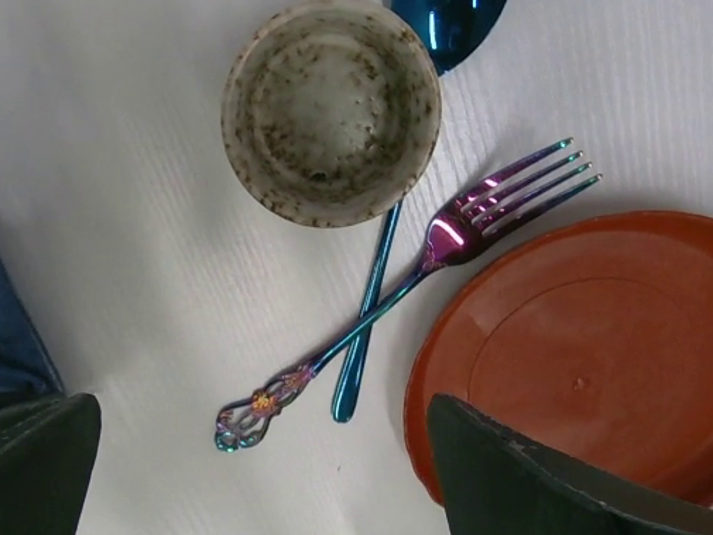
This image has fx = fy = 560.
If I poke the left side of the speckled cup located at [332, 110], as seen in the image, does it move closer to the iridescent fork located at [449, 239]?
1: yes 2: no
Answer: 1
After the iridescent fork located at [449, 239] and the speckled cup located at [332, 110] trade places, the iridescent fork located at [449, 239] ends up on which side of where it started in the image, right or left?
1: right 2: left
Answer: 2
